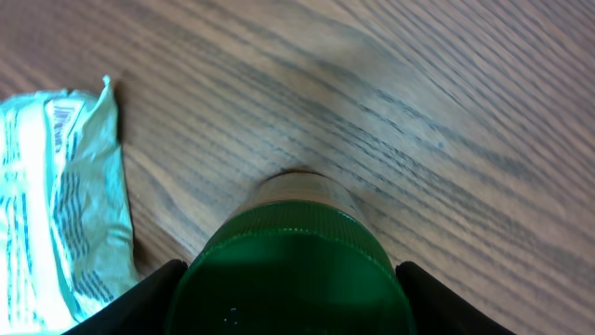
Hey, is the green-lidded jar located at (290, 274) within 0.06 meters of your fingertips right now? yes
